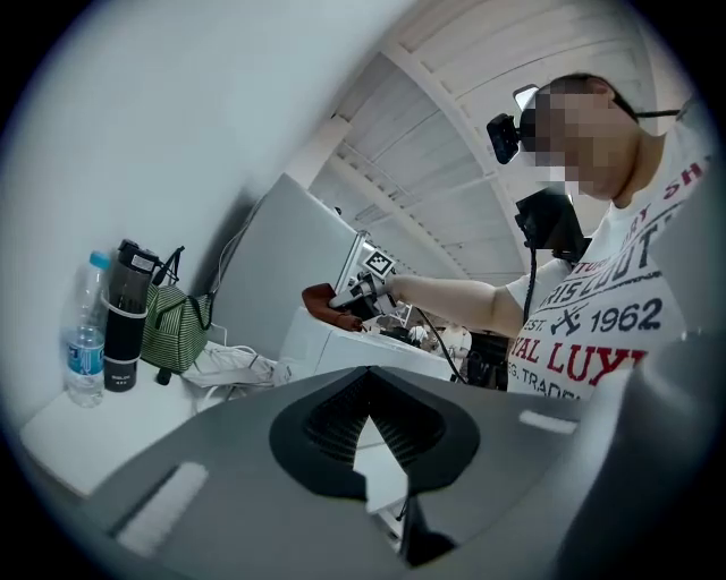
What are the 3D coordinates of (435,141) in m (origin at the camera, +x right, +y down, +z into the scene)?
(0.728, -1.499, 1.373)

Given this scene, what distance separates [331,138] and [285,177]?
1.235m

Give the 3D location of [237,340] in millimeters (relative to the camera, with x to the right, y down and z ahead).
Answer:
(-500, 215, 571)

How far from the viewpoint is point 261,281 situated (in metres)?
0.626

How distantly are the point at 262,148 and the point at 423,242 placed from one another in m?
2.856

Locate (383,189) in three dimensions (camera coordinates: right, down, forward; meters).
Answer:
(0.296, -1.451, 2.361)

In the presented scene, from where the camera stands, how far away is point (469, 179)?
64.50 inches

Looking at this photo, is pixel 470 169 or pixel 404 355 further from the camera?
pixel 470 169

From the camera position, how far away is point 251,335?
61.0cm

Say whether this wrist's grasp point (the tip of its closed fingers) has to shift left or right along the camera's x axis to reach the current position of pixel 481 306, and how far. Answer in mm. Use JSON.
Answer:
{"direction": "right", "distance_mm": 247}

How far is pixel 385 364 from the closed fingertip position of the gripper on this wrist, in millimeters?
249

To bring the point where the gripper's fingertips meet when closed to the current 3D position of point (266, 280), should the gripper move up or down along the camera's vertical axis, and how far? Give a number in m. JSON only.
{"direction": "up", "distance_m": 0.077}

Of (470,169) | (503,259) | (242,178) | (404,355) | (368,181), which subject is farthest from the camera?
(503,259)

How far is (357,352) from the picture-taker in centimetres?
29.3

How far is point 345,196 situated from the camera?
2.796 metres

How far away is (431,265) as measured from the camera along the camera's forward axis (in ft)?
13.251

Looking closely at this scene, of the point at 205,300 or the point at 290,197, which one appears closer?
the point at 205,300

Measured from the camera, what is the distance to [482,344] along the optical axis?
134.26 inches

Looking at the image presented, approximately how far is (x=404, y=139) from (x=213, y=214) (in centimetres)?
194.1

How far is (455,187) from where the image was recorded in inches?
65.42

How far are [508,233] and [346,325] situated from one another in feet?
9.667

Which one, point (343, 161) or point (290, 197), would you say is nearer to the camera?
point (290, 197)

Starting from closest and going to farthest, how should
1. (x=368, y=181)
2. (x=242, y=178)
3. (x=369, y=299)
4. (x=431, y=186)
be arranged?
(x=369, y=299) < (x=242, y=178) < (x=431, y=186) < (x=368, y=181)

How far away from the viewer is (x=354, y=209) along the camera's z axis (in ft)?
10.041

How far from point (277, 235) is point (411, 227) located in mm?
2458

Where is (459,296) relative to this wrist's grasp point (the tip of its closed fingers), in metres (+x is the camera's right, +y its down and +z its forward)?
(0.202, -0.031, 0.238)

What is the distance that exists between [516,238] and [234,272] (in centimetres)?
300.0
